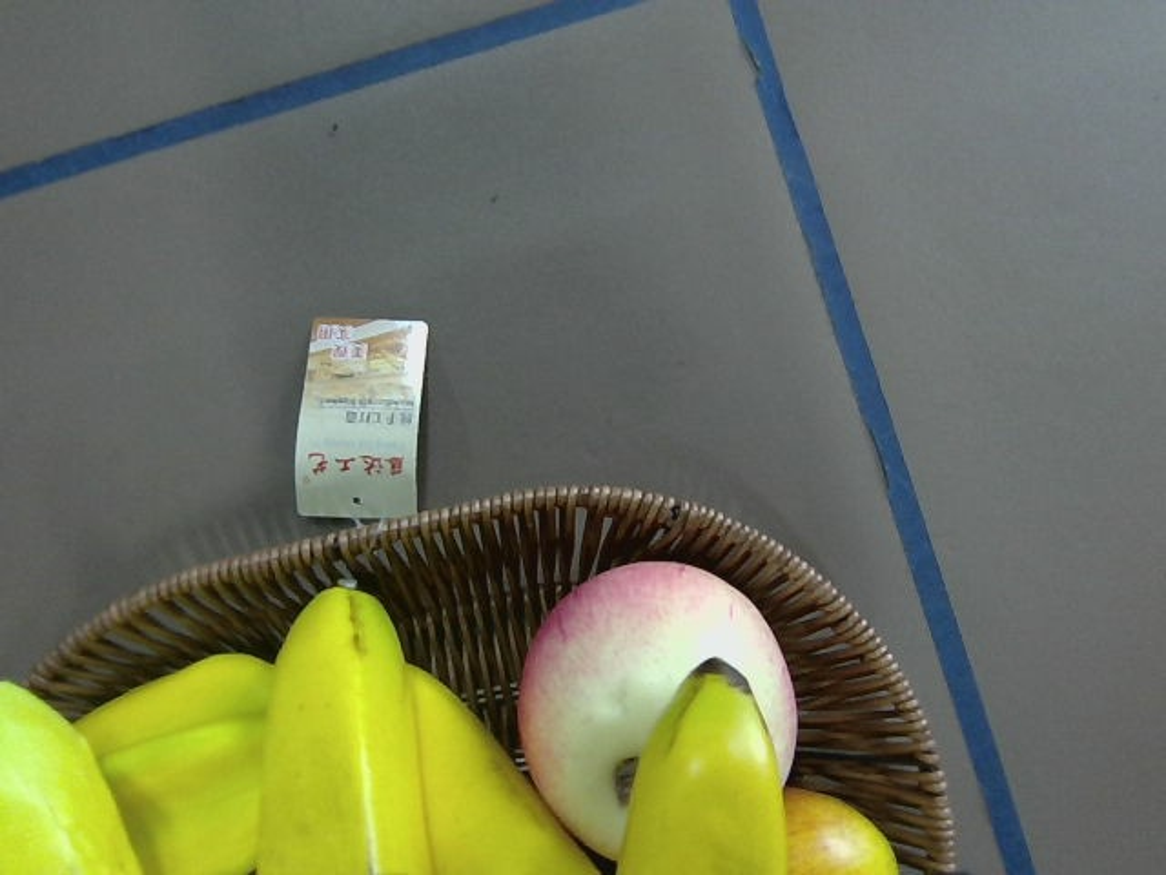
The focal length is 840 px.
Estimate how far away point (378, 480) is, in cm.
29.5
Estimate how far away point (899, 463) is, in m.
0.305
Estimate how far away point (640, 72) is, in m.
0.312
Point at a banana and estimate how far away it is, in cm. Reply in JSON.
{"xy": [705, 815], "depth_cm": 18.6}
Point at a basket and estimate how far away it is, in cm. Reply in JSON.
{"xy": [467, 578], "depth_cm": 28.5}
